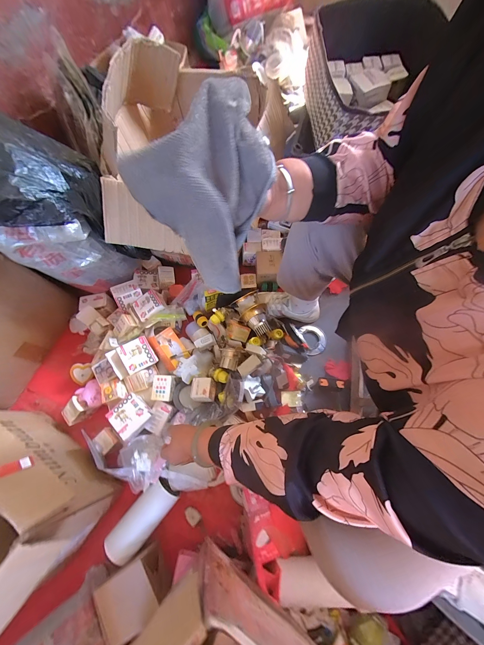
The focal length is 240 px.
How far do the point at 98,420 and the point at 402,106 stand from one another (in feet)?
3.108

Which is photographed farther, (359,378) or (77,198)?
(359,378)

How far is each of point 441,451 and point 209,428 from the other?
34.9 centimetres

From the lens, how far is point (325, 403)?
0.722m

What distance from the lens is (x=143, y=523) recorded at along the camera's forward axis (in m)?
0.570

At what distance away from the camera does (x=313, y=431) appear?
0.886 ft

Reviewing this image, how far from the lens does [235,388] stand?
0.656 m

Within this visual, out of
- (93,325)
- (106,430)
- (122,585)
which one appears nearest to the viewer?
(122,585)

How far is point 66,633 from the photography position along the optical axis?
468mm

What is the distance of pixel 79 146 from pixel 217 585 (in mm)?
1196

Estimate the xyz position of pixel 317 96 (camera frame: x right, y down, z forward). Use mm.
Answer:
(189, -562, 603)

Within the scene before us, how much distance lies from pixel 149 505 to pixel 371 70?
1.318 meters

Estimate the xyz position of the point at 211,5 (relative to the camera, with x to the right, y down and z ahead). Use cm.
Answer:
(-14.5, -149.0, 113.9)

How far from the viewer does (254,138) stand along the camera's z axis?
24.7 centimetres

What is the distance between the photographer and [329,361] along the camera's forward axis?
30.10 inches

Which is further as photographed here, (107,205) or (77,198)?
(107,205)

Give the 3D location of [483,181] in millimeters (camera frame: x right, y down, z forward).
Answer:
(163, -95, 164)

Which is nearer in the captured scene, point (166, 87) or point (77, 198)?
point (77, 198)

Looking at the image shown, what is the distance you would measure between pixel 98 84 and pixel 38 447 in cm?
111.3

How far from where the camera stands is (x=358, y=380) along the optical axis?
0.711m

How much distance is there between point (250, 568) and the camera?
57.0cm

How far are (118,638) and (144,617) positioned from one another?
0.217 feet

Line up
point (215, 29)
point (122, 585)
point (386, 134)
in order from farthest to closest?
point (215, 29) > point (122, 585) > point (386, 134)
